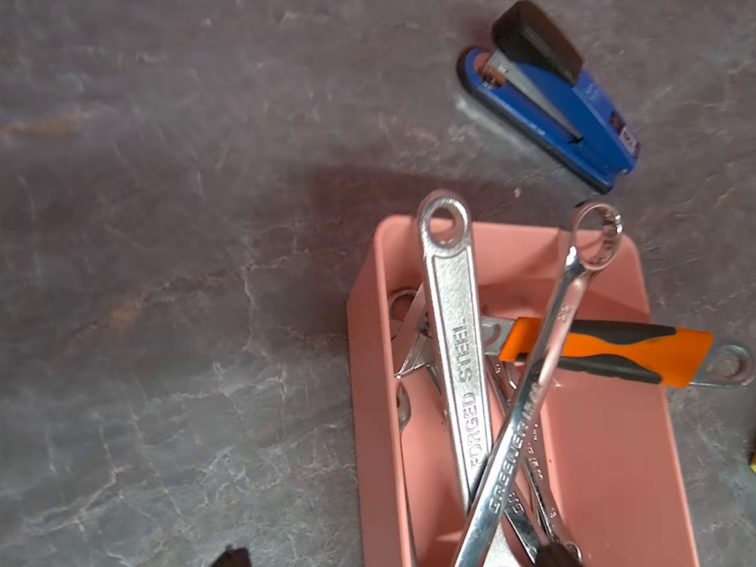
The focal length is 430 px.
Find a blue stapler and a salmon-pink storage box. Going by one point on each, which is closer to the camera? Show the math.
Blue stapler: at (528, 77), depth ≈ 31.0 cm
Salmon-pink storage box: at (613, 467), depth ≈ 25.3 cm
Comparison: 25.3 < 31.0
Closer to the camera: salmon-pink storage box
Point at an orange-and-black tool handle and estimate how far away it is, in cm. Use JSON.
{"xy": [643, 352], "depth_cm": 21.9}
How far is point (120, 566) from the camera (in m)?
0.200
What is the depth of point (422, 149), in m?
0.308
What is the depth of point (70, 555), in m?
0.194
